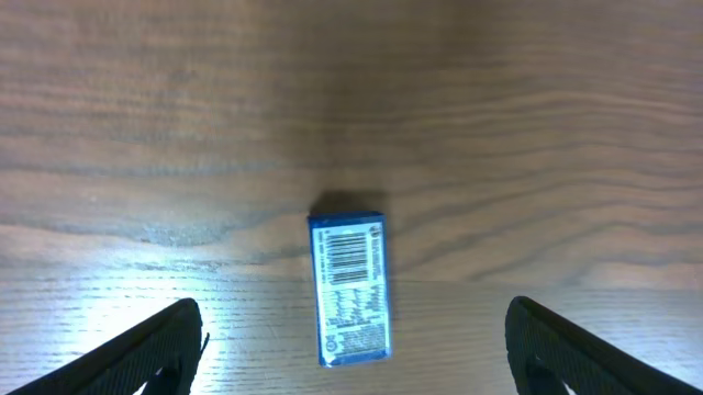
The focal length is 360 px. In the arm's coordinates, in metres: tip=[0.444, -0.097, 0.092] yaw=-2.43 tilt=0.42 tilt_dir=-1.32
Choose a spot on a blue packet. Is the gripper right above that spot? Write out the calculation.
Blue packet: at (347, 234)
Where the gripper would land: (316, 257)
Error right in the image ≈ 0.015 m
Error up in the image ≈ 0.012 m
Image right, in the arm's axes = (cos(yaw), sin(yaw)) = (cos(-2.43), sin(-2.43)) = (-0.757, -0.653)
Image up, in the arm's axes = (-sin(yaw), cos(yaw)) = (0.653, -0.757)
Move = error right · image right + error up · image up = 0.015 · (-0.757, -0.653) + 0.012 · (0.653, -0.757) = (-0.004, -0.019) m
Goal = tip + move = (0.444, -0.097) + (-0.004, -0.019) = (0.440, -0.116) m
Distance to move = √((-0.004)² + (-0.019)²) = 0.019 m
Lined up (within 0.02 m)? 0.019 < 0.02, so yes
